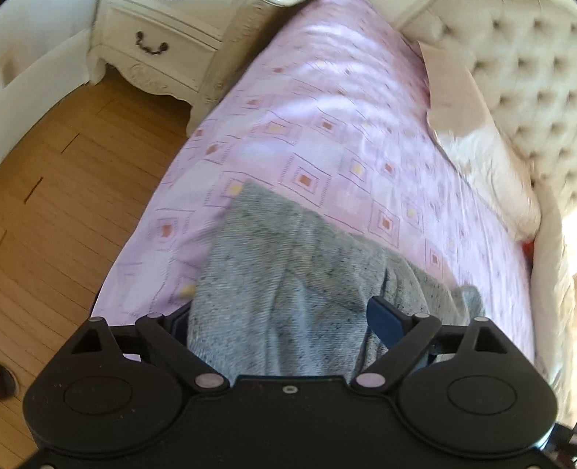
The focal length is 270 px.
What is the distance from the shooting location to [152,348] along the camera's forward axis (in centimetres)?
7.1

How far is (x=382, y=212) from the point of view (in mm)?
238

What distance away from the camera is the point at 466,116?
0.442 metres

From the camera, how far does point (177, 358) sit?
0.066 meters

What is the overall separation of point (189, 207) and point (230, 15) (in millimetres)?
525

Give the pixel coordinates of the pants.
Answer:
[281,283]

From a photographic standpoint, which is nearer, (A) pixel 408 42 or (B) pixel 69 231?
(B) pixel 69 231

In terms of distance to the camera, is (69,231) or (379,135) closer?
(379,135)

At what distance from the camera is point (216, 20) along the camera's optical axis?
0.449 metres

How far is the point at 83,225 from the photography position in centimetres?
54.2

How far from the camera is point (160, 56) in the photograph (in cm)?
54.7

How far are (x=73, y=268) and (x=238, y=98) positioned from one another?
57.4cm

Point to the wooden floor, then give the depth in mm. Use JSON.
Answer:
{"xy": [69, 188], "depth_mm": 540}

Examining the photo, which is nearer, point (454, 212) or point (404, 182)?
point (404, 182)

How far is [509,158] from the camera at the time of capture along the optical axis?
499 mm

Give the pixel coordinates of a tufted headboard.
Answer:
[526, 71]

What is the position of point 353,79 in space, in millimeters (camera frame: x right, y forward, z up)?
(86, 320, 209)

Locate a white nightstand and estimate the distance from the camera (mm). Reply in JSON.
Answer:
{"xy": [153, 45], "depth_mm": 521}

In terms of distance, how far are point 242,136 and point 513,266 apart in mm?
681

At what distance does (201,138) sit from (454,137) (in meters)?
0.457

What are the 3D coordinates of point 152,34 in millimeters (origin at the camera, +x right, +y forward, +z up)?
(-346, 492, 508)
